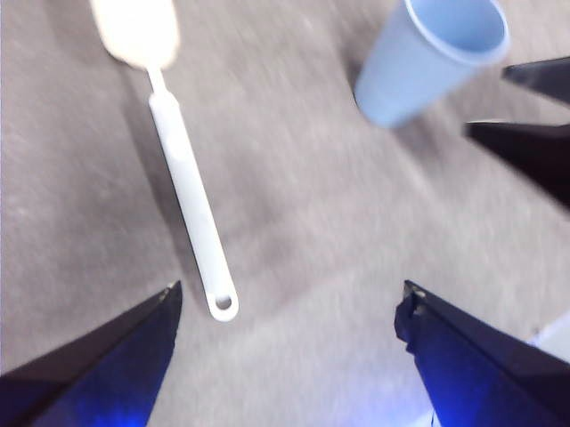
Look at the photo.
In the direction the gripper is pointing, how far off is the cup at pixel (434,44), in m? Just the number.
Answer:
0.172
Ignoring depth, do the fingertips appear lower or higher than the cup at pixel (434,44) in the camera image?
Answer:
Lower.
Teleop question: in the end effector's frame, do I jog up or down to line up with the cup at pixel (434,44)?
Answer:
up
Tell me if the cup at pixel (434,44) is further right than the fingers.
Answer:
Yes.
